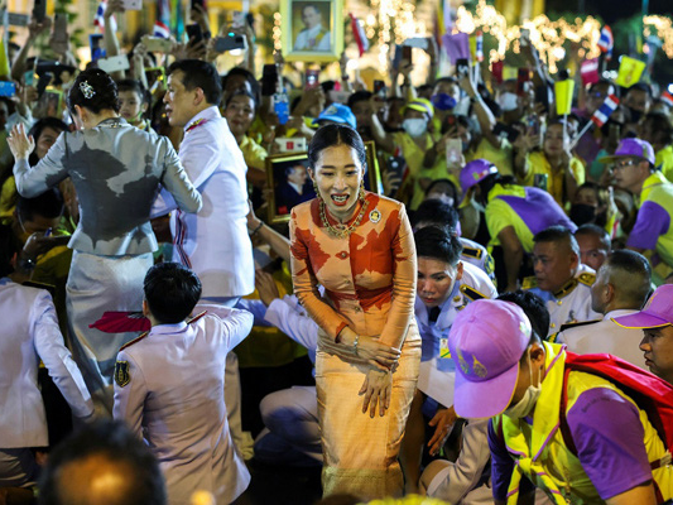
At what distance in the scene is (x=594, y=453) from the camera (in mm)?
2430

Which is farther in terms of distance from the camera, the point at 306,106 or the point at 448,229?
the point at 306,106

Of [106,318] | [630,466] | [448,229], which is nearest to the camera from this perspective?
[630,466]

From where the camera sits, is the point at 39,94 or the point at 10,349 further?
the point at 39,94

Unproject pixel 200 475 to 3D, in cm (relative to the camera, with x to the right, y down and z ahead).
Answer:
(-59, 96, 376)

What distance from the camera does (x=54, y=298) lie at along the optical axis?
500 cm

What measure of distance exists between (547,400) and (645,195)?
4306 millimetres

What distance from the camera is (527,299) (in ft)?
12.7

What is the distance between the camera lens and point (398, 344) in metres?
3.52

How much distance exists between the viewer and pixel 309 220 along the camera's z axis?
140 inches

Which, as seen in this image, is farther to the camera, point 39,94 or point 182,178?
point 39,94

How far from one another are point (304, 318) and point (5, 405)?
152 cm

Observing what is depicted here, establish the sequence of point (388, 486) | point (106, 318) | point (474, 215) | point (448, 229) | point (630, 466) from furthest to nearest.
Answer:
point (474, 215), point (448, 229), point (106, 318), point (388, 486), point (630, 466)

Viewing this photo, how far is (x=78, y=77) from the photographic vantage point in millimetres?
4174

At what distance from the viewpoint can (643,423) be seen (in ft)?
8.30

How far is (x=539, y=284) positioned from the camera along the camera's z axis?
539cm

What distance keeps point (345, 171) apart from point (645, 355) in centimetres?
142

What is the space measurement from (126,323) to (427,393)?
5.03ft

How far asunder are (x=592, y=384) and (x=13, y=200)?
16.2ft

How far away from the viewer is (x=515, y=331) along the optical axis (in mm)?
2495

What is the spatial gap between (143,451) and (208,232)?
274 centimetres

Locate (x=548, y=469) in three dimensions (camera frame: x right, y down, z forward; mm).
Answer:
(659, 673, 2715)

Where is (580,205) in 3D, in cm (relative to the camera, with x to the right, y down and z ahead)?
(209, -41, 751)
